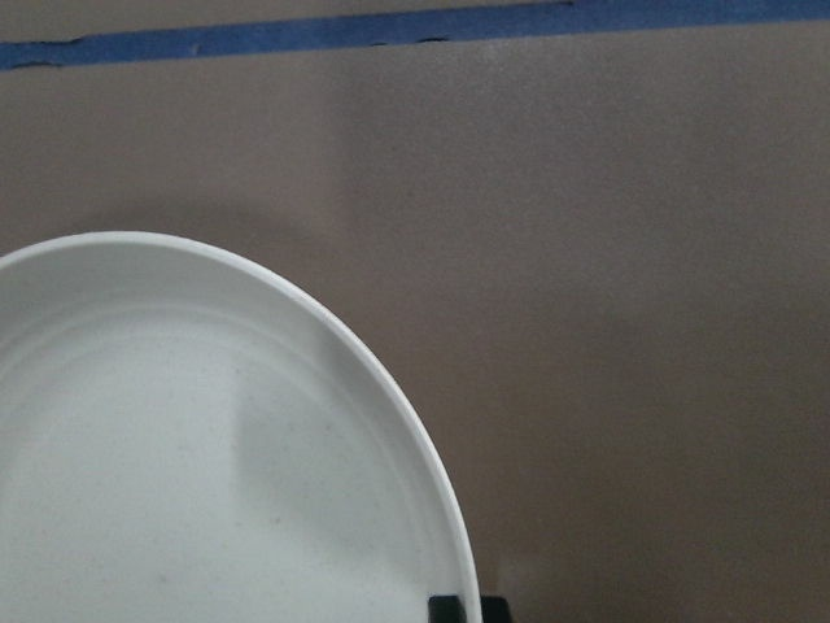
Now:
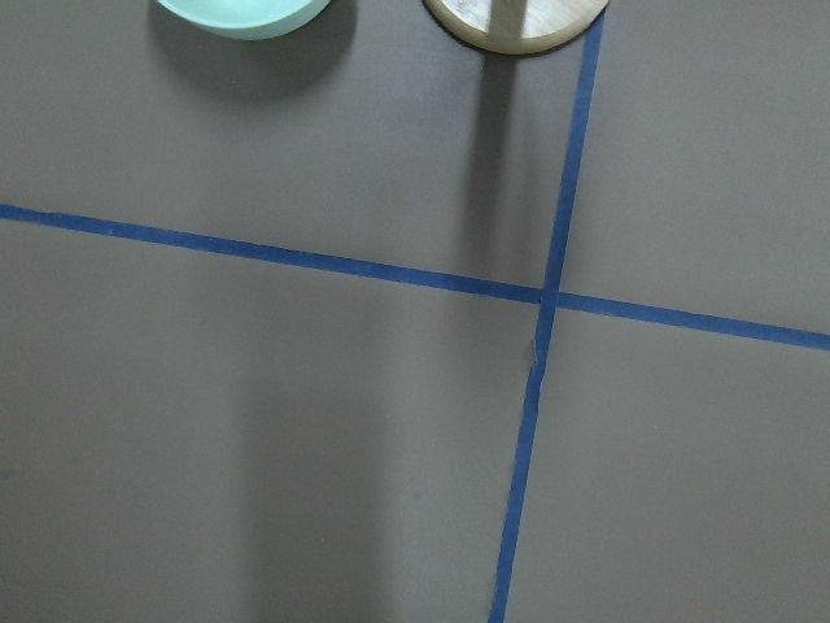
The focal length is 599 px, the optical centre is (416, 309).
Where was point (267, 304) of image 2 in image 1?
[548, 127]
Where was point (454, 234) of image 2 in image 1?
out of view
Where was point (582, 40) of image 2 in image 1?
out of view
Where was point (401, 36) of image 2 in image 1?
out of view
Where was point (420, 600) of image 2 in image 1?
out of view
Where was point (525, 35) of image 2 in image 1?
out of view
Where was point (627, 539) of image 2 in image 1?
out of view
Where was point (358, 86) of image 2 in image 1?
out of view
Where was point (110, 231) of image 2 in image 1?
[199, 48]
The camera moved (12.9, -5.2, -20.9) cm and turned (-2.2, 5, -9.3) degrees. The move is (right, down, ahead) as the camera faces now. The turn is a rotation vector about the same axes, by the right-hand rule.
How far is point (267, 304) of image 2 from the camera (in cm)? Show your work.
Match in image 1: (548, 127)
Lens distortion: small
Corrected for the turn = (548, 127) rotated by (2.2, -5, 9.3) degrees = (525, 125)
Shift in x = 525 - 267 = 258 px
Pixels from centre = 525 - 416 = 109 px
Depth = (focal length * move right - pixels from centre * move ahead) / shift = (599 * 12.9 - 109 * (-20.9)) / 258 = (7727.1 - (-2278.1)) / 258 = 10005.2 / 258 = 38.8 cm
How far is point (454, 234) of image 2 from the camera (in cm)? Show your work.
Match in image 1: out of view, so can't triangulate
Estimated depth ~ 38.4 cm
